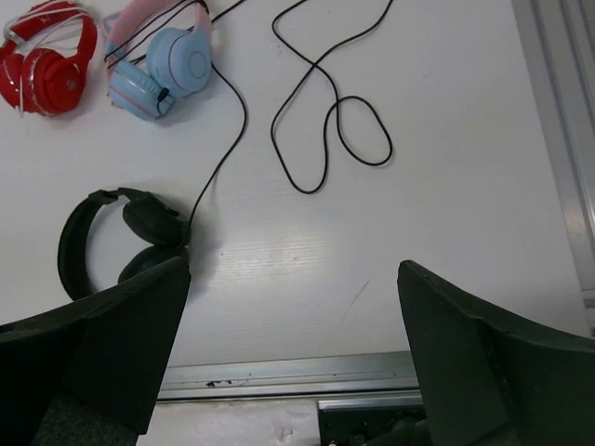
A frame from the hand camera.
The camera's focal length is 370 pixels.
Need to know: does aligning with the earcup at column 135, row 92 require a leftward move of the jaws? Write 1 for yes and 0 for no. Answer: 1
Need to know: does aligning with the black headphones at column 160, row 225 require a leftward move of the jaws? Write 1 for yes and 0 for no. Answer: 1
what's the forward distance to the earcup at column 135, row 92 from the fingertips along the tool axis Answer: 13.2 in
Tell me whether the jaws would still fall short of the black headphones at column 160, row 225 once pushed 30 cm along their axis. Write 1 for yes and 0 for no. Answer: 0
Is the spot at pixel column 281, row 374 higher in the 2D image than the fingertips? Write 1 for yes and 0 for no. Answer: 0
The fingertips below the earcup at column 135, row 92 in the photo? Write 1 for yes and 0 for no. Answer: 1
